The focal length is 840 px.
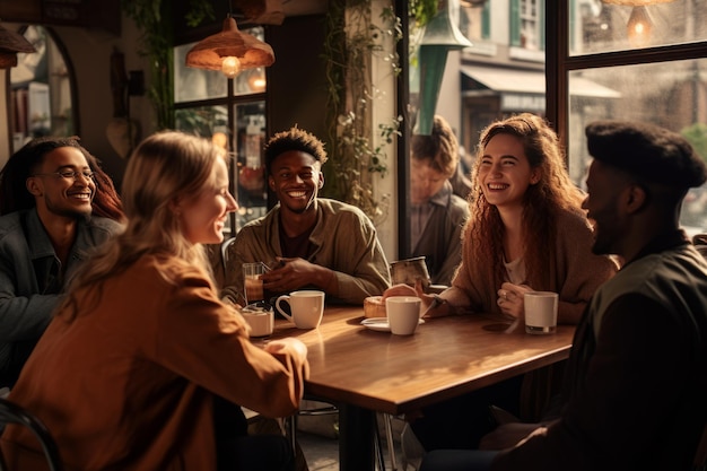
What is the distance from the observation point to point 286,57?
183 inches

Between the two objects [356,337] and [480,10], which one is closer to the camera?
[356,337]

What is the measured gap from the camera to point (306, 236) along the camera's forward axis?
3.17 m

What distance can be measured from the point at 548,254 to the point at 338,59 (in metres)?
2.08

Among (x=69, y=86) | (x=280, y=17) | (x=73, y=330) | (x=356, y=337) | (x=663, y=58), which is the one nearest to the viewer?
(x=73, y=330)

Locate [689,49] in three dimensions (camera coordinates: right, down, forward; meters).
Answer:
(1.25, -0.70, 3.13)

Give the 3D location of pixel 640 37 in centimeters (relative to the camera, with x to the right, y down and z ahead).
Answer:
(112, -77, 328)

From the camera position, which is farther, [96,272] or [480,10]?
[480,10]

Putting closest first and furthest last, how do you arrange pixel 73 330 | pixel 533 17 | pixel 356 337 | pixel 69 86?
pixel 73 330
pixel 356 337
pixel 69 86
pixel 533 17

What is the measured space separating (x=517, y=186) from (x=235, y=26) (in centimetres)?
168

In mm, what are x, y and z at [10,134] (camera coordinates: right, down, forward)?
(-3348, -982, 8203)

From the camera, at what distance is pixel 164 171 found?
1.78 metres

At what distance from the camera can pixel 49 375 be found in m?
1.75

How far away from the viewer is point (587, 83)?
3432 mm

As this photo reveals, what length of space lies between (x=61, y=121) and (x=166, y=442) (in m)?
7.00

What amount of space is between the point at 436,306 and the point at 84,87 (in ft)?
16.5

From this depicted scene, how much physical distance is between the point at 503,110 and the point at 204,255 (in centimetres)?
762

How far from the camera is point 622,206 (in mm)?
1567

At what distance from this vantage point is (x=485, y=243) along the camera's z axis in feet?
8.80

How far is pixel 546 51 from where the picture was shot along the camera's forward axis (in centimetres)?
347

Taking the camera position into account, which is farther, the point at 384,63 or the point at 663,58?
the point at 384,63

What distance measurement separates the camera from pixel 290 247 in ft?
10.4

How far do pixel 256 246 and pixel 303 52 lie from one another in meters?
1.71
